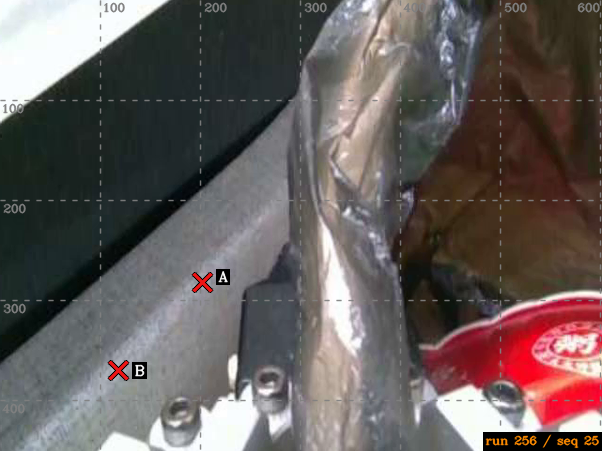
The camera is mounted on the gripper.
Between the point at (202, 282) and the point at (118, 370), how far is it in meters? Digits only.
0.060
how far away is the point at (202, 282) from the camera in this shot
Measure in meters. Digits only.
0.272
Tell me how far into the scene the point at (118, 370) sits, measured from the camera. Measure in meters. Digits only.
0.240
